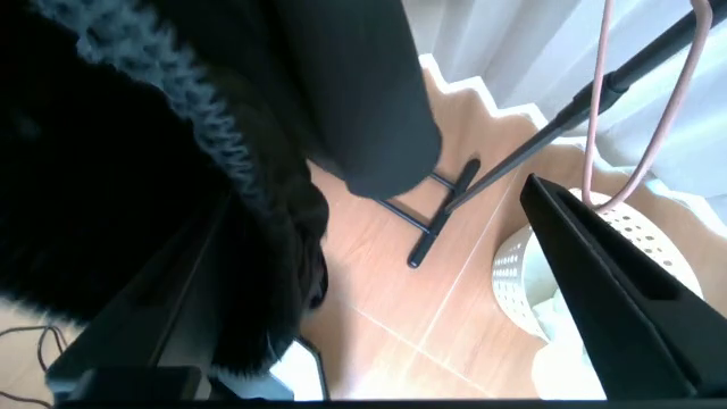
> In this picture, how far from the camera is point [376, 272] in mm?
1165
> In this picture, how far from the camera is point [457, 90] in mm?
1264
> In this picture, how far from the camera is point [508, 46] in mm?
1000
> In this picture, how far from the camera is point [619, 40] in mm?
802
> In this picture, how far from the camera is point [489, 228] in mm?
1183
